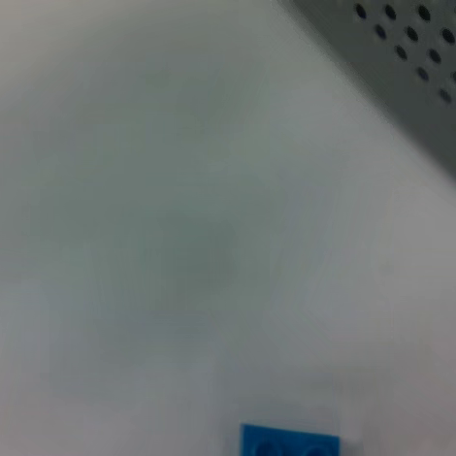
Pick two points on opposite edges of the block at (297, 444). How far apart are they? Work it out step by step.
True size ≈ 3.3 cm
Edges: (240, 444), (340, 444)
Size in pixels = 340 - 240 = 100 px
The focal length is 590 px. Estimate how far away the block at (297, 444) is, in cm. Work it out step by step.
Distance from the camera = focal length · true size / size in pixels = 590 · 3.3 / 100 = 19.5 cm
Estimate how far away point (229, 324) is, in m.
0.217
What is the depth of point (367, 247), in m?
0.222
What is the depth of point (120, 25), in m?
0.258
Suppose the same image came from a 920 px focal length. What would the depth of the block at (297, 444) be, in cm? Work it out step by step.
Distance from the camera = focal length · true size / size in pixels = 920 · 3.3 / 100 = 30.4 cm
